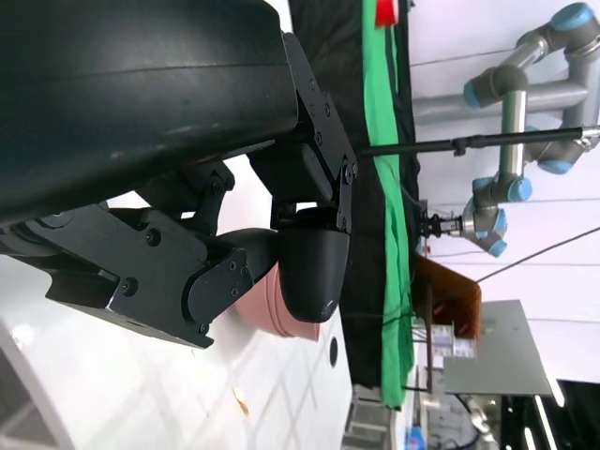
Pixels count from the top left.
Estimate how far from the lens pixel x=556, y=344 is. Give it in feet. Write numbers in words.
seven feet
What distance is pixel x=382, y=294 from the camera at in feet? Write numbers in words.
three feet
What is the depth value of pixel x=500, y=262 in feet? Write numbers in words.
seven feet
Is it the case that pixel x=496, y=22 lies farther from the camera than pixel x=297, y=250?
yes
